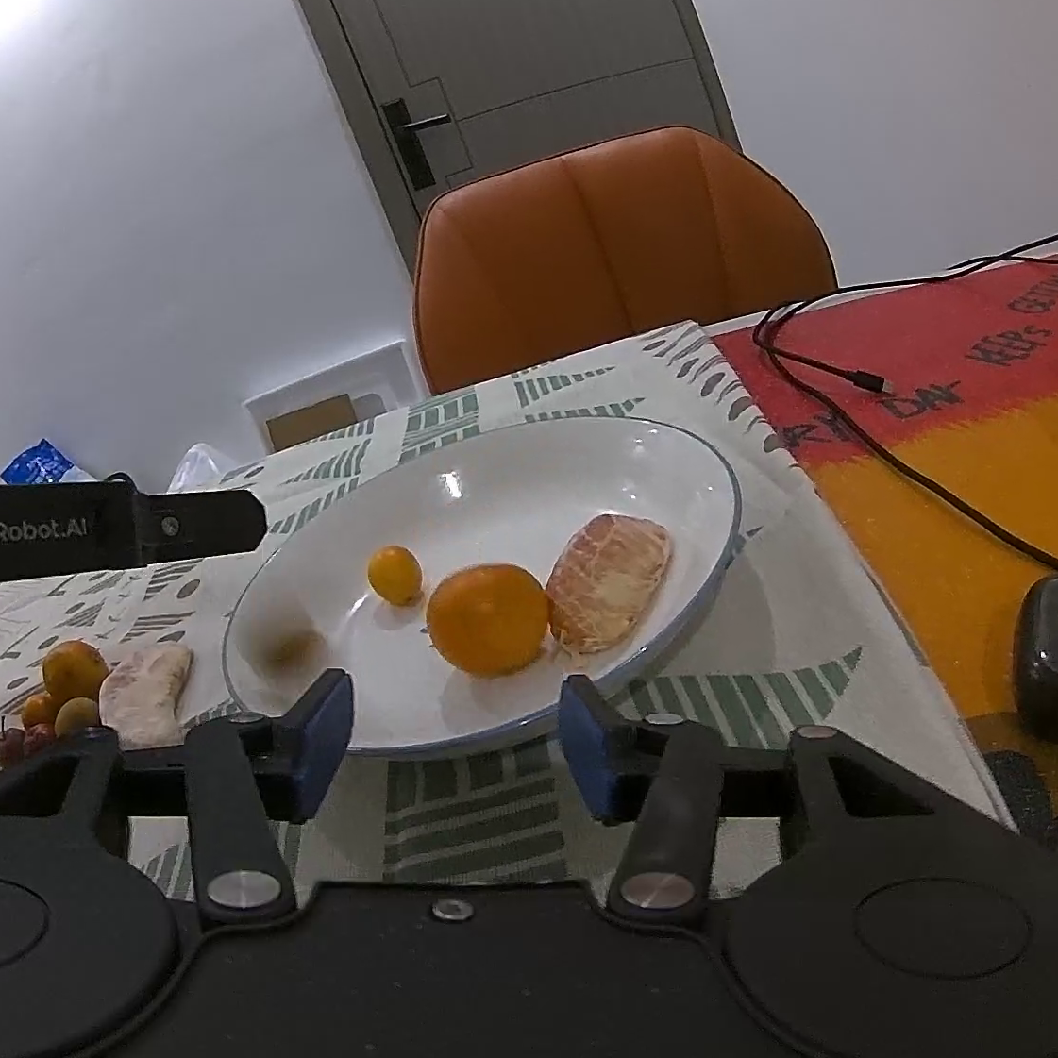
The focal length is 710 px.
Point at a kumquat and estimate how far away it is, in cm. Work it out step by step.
Location: (394, 574)
Edge pixels: (394, 545), (394, 607)
Apparent size = 607 − 545 = 62 px
Real size ≈ 2.7 cm
Depth = focal length × real size ÷ apparent size = 710 × 2.7 ÷ 62 = 30.9 cm
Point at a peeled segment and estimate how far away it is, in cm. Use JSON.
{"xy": [611, 581], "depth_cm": 24.8}
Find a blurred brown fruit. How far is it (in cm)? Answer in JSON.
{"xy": [283, 645], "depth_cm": 28.3}
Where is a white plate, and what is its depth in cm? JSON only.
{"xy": [705, 471], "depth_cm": 26.0}
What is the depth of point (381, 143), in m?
1.532
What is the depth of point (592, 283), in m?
0.767
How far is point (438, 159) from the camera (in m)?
1.543
